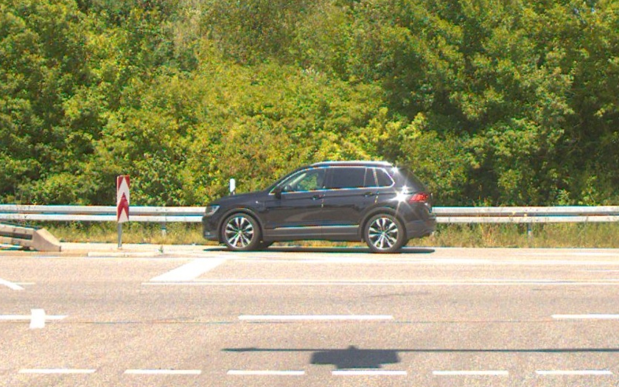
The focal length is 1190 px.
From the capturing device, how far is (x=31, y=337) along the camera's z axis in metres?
9.89

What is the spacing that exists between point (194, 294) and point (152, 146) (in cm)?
1553

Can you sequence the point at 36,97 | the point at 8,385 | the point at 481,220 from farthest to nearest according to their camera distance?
the point at 36,97
the point at 481,220
the point at 8,385

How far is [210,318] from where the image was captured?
11012mm

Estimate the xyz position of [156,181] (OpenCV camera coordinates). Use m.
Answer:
(-3.59, -0.26, 28.15)

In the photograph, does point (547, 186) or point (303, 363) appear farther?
point (547, 186)

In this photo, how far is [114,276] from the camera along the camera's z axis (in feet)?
51.0

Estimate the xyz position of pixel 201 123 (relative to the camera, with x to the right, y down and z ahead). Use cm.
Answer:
(-267, -166, 2953)

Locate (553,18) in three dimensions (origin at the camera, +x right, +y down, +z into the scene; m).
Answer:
(5.53, -3.78, 26.60)

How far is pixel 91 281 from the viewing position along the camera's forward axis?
584 inches

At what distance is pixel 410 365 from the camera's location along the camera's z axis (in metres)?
8.42

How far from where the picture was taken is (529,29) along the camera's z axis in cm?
2696

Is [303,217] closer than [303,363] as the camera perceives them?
No

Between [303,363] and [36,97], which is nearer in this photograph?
[303,363]

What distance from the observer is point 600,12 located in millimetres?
25557

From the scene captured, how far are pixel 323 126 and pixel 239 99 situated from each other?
7.65 ft

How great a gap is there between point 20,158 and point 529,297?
63.2ft

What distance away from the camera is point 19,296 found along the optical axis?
1302cm

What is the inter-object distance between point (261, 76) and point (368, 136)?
24.5 ft

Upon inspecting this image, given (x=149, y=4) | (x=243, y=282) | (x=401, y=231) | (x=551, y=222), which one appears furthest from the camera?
(x=149, y=4)

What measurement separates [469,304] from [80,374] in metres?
5.06

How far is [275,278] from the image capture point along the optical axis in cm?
1523

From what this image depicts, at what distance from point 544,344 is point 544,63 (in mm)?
21931
